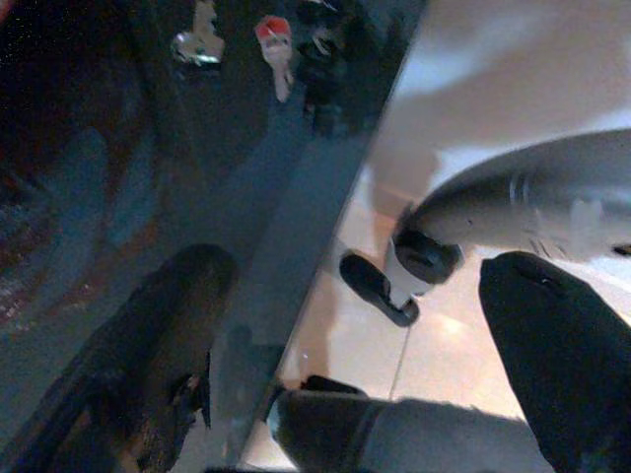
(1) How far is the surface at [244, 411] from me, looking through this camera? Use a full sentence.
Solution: The z-distance from the camera to the surface at [244, 411] is 20.2 centimeters.
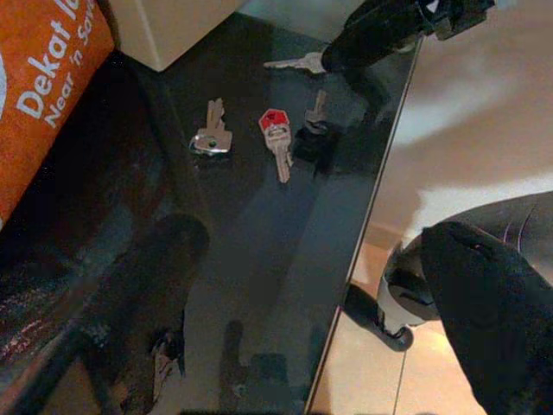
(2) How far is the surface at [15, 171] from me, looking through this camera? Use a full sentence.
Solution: The z-distance from the camera to the surface at [15, 171] is 20.1 centimeters.
